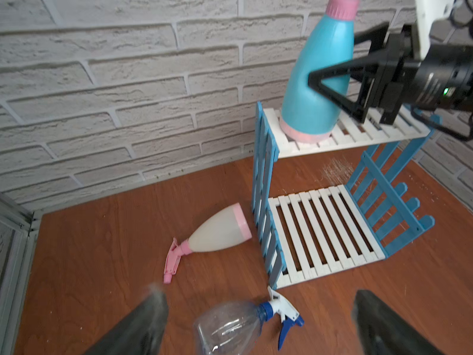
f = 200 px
Operator: Gripper vs the light-blue bottle in the camera picture: move up or move down to point straight at it?
Robot: Up.
Operator: How far is the blue-and-white shelf rack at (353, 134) from my fingertips (cm)?
Robot: 29.6 cm.
Operator: Left or right: which way must the jaws travel to line up with the light-blue bottle?
Robot: Right.
Operator: gripper pushed 30 cm where it points... still short of the light-blue bottle? Yes or no?
Robot: No.
